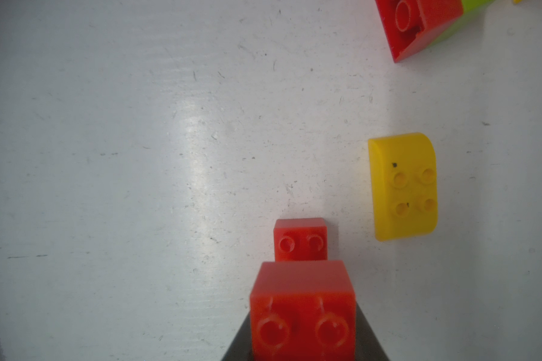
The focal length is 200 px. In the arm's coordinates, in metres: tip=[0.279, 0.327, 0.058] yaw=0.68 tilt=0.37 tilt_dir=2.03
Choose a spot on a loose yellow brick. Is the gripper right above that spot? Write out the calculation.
Loose yellow brick: at (403, 187)
Spot straight below the gripper: (288, 258)
Offset right in the picture: about 0.064 m
Offset up in the picture: about 0.049 m
Picture right, in the arm's axes = (cos(yaw), sin(yaw)) = (cos(0.68), sin(0.68)) = (0.778, 0.629)
Picture up, in the arm's axes = (-sin(yaw), cos(yaw)) = (-0.629, 0.778)
Move = offset right * picture right + offset up * picture up = 0.064 * (0.778, 0.629) + 0.049 * (-0.629, 0.778) = (0.019, 0.078) m
New position = tip + move = (0.279, 0.327) + (0.019, 0.078) = (0.298, 0.405) m
Length of the move = sqrt(0.019^2 + 0.078^2) = 0.080 m
Lined up (within 0.02 m)? 0.080 >= 0.02, so no
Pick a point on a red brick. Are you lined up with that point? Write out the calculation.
Red brick: at (302, 287)
Spot straight below the gripper: (288, 258)
Offset right in the picture: about -0.002 m
Offset up in the picture: about 0.025 m, ignoring height (the point only appears below the landing spot because of the viewpoint)
Picture right, in the arm's axes = (cos(yaw), sin(yaw)) = (cos(0.68), sin(0.68)) = (0.778, 0.629)
Picture up, in the arm's axes = (-sin(yaw), cos(yaw)) = (-0.629, 0.778)
Move = offset right * picture right + offset up * picture up = -0.002 * (0.778, 0.629) + 0.025 * (-0.629, 0.778) = (-0.017, 0.018) m
New position = tip + move = (0.279, 0.327) + (-0.017, 0.018) = (0.262, 0.345) m
Length of the move = sqrt((-0.017)^2 + 0.018^2) = 0.025 m
Lined up (within 0.02 m)? 0.025 >= 0.02, so no
